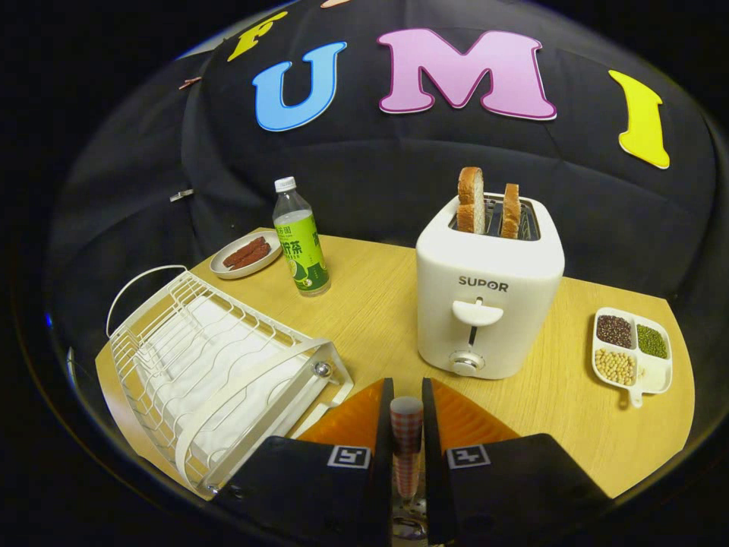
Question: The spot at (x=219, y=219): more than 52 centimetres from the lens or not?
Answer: Yep

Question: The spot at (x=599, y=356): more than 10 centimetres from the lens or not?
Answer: Yep

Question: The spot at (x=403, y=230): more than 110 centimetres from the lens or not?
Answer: Nope

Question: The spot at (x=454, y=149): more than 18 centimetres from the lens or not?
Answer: Yep

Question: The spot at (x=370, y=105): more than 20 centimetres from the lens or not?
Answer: Yep

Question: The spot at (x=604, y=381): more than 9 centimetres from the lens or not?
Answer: Yep

